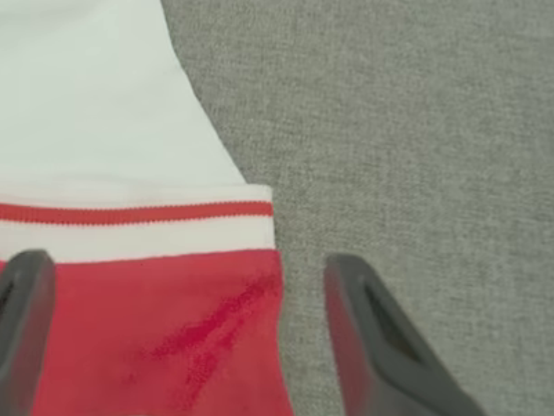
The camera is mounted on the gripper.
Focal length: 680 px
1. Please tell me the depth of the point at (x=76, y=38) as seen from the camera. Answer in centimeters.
19.5 cm from the camera.
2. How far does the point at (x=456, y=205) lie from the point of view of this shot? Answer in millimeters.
About 187 mm from the camera.
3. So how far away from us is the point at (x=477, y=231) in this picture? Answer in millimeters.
Close to 183 mm.
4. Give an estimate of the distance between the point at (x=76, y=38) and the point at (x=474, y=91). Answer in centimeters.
It's about 11.8 cm.
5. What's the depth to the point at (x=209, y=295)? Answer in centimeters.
It's about 14.8 cm away.
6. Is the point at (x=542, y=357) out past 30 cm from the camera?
no
